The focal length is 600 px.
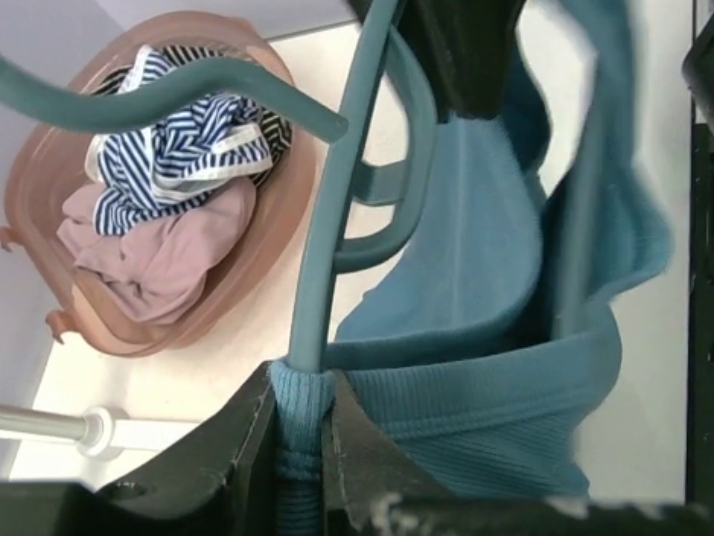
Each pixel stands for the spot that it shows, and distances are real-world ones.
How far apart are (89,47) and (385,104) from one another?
474 mm

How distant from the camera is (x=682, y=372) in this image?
448 mm

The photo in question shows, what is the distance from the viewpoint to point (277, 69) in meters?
0.607

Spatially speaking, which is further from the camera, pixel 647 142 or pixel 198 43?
pixel 198 43

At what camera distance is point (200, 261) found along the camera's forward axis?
0.609 m

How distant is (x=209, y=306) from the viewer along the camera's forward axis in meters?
0.522

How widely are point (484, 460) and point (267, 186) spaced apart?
540mm

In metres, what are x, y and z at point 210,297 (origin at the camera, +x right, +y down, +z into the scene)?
(-0.127, 0.026, 0.515)

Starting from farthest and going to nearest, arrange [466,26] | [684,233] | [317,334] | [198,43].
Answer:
[198,43] > [684,233] > [466,26] > [317,334]

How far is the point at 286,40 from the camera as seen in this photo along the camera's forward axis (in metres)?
0.789

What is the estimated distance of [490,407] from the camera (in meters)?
0.167

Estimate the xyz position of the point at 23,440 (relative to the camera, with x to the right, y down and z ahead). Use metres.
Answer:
(-0.409, 0.211, 0.694)

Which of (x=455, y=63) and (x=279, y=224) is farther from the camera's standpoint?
(x=279, y=224)

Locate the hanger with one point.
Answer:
[341, 186]

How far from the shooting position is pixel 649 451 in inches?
17.08

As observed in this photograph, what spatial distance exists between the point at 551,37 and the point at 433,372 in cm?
55.3

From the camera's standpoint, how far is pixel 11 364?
0.736m

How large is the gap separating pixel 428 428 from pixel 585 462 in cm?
34.5
